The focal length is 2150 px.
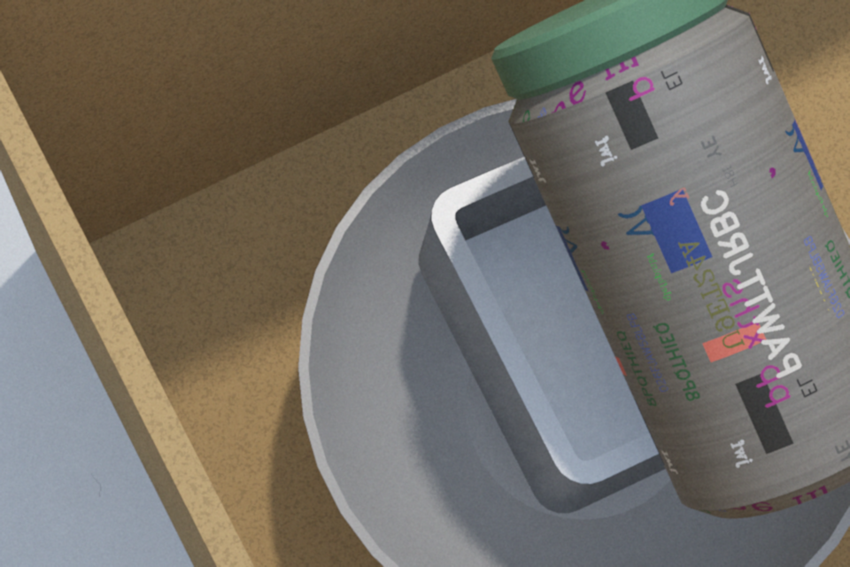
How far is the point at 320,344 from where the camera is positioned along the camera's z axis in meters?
0.672

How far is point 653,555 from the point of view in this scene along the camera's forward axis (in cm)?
69.0

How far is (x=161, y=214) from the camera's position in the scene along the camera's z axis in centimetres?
73.5

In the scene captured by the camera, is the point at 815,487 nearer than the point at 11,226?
Yes

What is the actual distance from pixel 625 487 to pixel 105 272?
7.51 inches

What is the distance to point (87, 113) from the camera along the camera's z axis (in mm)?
642

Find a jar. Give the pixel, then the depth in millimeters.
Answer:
(695,240), 568 millimeters

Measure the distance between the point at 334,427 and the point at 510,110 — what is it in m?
0.117

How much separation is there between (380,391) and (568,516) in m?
0.074

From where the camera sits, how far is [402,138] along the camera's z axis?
2.449 feet

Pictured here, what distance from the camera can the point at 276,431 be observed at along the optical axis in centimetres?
71.1

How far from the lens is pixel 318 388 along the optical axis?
666mm

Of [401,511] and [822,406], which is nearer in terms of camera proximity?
[822,406]

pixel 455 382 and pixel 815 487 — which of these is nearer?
pixel 815 487

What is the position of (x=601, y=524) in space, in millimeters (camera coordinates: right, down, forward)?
(57, 78, 699)

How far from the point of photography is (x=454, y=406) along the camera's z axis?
2.332 feet

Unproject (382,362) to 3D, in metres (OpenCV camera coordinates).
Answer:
(-0.014, 0.026, 0.700)

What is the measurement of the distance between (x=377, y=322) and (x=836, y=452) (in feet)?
0.585
